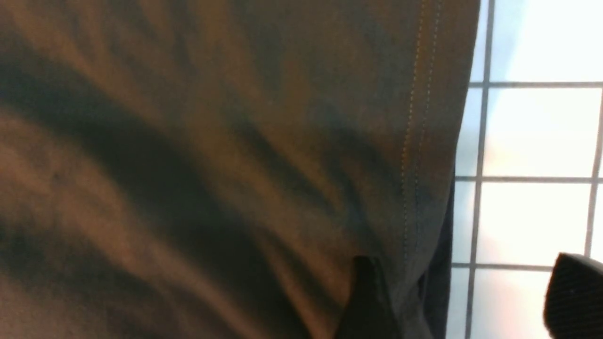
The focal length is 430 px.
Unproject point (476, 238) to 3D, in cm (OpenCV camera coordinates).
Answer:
(7.1, 2.6, 18.3)

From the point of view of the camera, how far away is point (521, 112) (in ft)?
0.564

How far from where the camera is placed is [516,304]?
0.186 m

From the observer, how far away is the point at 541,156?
174mm

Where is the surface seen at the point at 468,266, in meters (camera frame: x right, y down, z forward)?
(0.069, 0.039, 0.186)

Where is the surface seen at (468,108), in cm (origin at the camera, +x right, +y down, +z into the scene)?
(6.4, -2.8, 17.4)

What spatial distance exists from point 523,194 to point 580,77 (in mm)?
50

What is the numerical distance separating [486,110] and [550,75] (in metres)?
0.027

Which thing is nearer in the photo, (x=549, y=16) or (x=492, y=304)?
(x=549, y=16)

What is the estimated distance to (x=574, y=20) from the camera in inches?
6.44

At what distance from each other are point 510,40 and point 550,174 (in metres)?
0.056

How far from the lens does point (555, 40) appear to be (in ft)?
0.544

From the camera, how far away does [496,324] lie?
0.189 metres

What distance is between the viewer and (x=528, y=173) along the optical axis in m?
0.176

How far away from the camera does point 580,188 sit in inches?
6.88

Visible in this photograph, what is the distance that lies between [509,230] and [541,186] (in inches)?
0.88

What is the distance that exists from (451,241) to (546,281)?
0.044 m

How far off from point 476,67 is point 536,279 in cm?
9.4

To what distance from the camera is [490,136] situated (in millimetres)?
175
